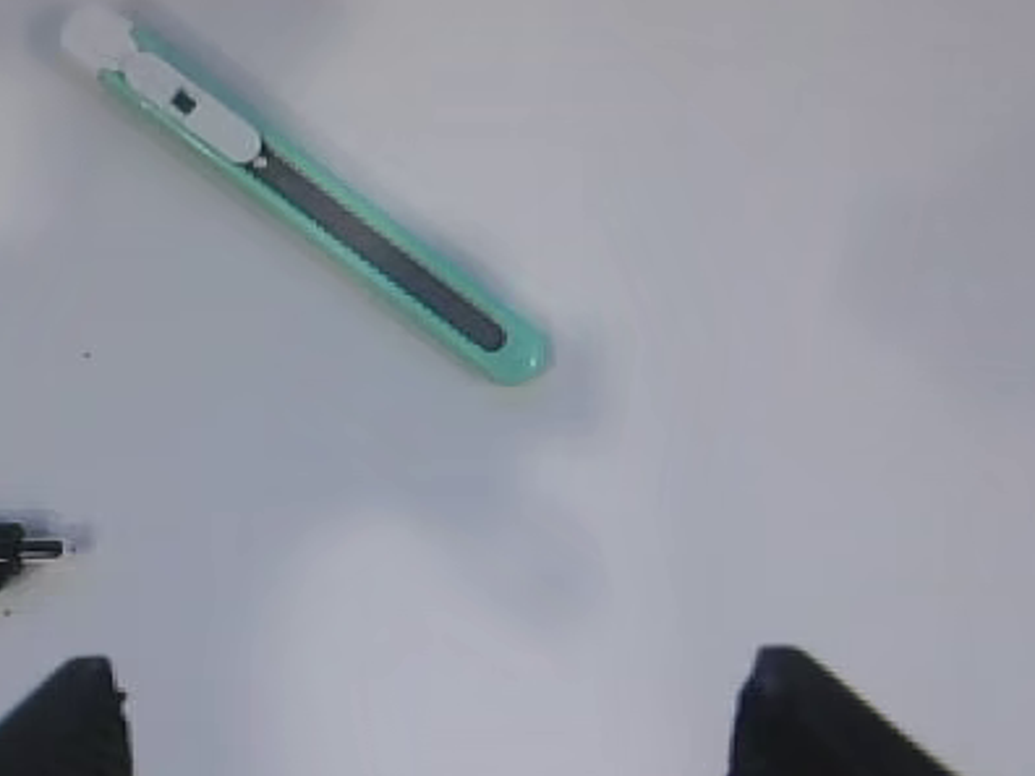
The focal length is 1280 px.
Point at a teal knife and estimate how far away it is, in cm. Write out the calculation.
Location: (131, 64)
Endpoints: (69, 16), (540, 372)
Span in the image = √((540 - 69)² + (372 - 16)²) = 590 px
Physical span ≈ 12.9 cm
Distance = focal length × physical span / span in the image = 1280 × 12.9 / 590 = 28.0 cm
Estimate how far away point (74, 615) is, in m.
0.285
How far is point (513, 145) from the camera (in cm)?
29.5
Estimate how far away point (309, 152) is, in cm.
29.3
